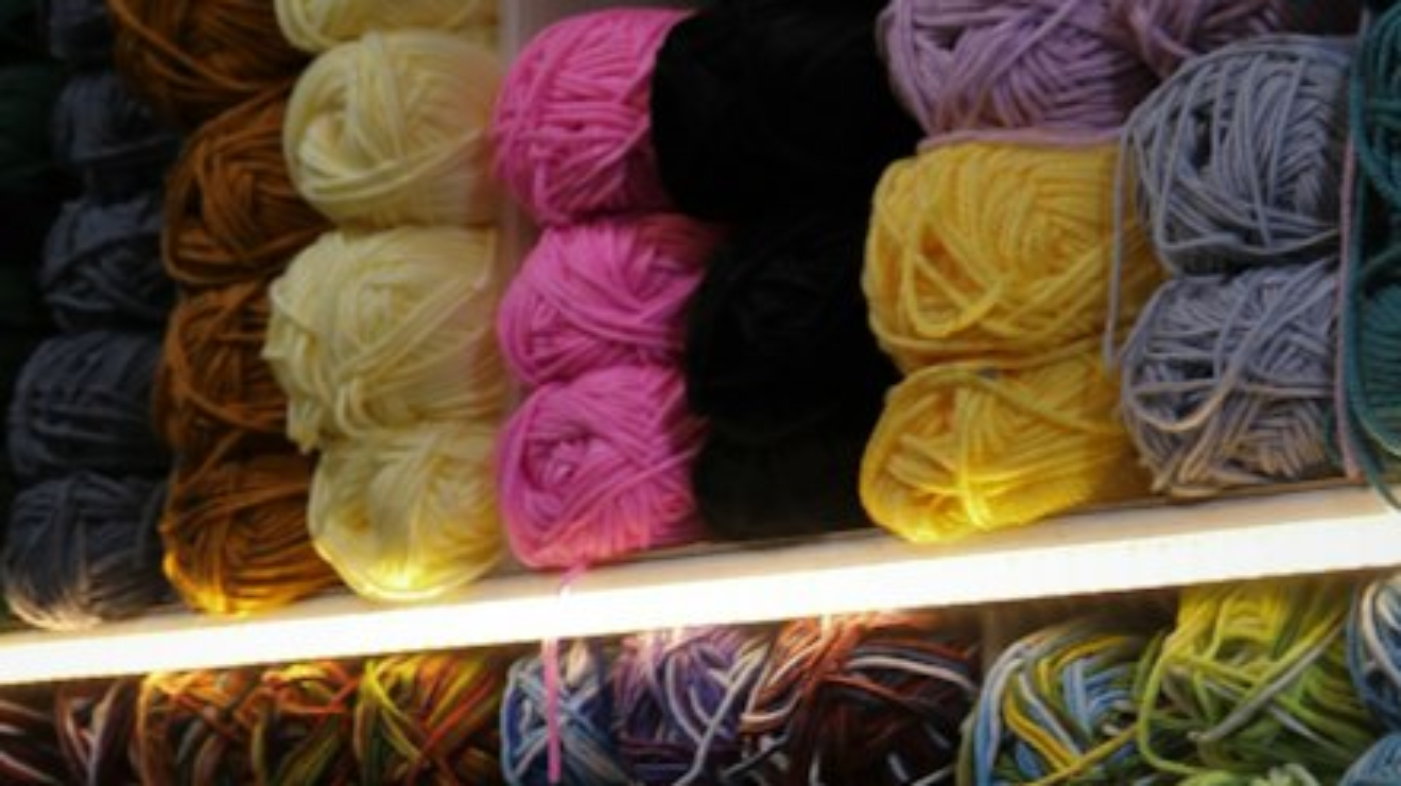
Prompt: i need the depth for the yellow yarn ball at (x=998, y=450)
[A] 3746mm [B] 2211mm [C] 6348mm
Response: B

